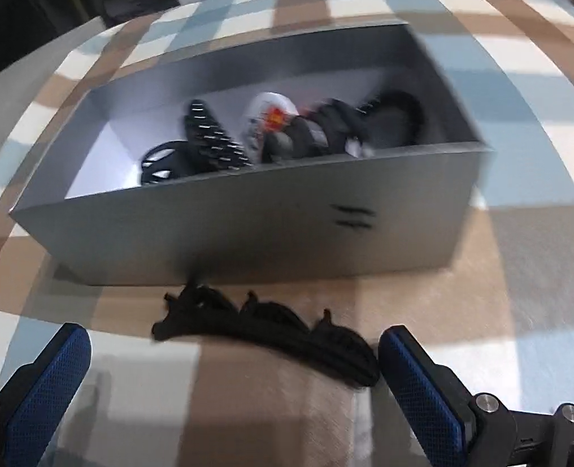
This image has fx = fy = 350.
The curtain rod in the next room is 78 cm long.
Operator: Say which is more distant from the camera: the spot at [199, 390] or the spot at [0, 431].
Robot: spot at [199, 390]
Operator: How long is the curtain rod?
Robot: The curtain rod is 78 cm long.
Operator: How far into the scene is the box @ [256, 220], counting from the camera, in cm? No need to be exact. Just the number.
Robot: 11
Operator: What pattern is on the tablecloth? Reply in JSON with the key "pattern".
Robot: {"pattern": "checkered"}
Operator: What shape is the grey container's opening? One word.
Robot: Rectangular
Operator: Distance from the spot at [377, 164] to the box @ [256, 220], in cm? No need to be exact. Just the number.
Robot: 4
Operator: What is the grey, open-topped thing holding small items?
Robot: A grey box
